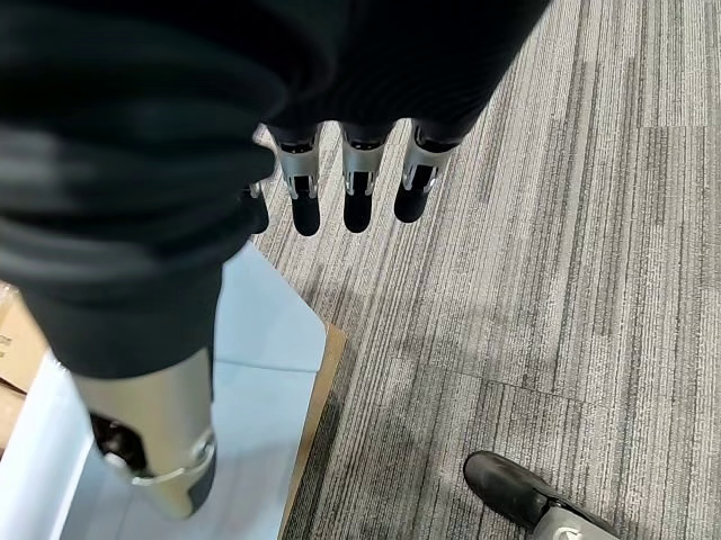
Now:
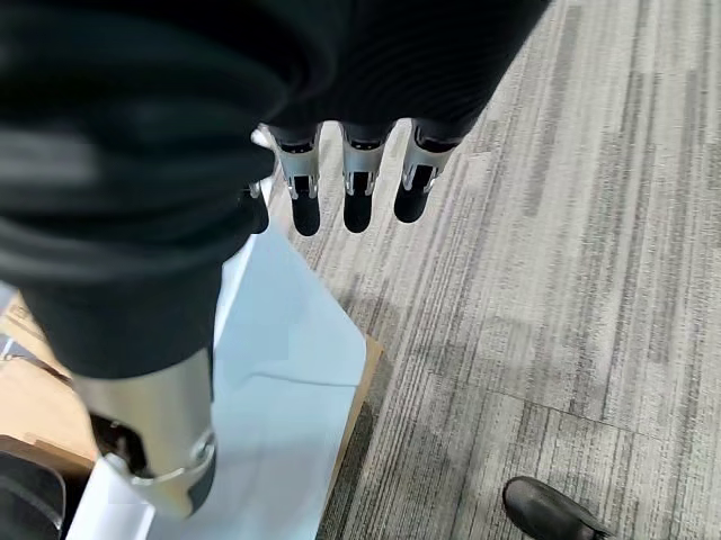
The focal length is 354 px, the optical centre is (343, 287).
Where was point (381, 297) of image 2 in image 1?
[344, 286]
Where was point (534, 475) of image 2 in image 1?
[492, 449]
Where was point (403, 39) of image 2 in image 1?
on the gripper
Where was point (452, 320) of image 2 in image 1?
[412, 305]
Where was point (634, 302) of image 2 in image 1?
[580, 279]
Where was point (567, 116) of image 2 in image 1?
[515, 104]
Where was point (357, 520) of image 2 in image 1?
[326, 507]
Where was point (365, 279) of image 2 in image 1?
[328, 269]
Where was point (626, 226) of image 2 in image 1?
[572, 208]
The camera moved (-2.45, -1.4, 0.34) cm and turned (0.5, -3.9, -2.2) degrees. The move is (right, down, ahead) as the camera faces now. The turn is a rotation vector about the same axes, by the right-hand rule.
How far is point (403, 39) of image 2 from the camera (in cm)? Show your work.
Same point in image 1: it moves with the camera, so can't triangulate
Depth ≈ 6.2 cm
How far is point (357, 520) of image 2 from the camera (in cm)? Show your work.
Same point in image 1: (326, 507)
Lens distortion: small
With the camera's turn undone = (326, 507) rotated by (-0.5, 3.9, 2.2) degrees = (342, 511)
Parallax in x = 342 - 357 = -15 px
Pixels from centre = 342 - 343 = -1 px
Depth = (focal length * move right - pixels from centre * move ahead) / parallax = (354 * (-2.45) - (-1) * 0.34) / (-15) = (-867.3 - (-0.34)) / (-15) = -866.96 / (-15) = 57.8 cm
